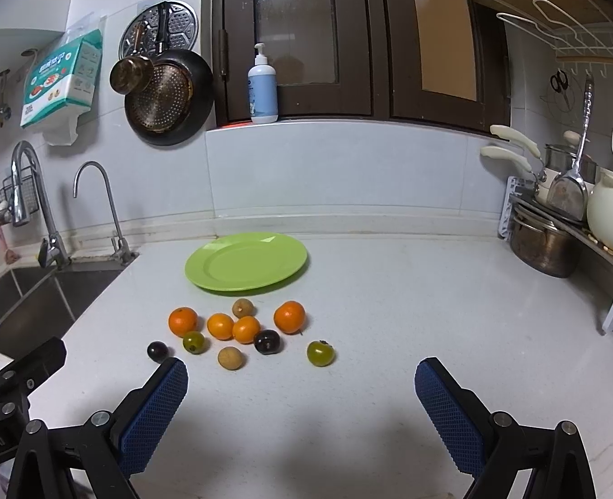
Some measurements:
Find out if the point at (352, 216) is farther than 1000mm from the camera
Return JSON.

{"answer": false}

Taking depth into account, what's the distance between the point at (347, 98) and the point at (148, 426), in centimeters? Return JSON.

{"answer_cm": 66.4}

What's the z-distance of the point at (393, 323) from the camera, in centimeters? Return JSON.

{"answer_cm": 34.7}

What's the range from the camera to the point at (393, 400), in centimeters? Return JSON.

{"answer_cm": 23.7}

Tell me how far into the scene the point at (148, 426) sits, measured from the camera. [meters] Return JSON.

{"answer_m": 0.064}

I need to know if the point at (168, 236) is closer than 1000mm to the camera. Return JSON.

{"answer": true}

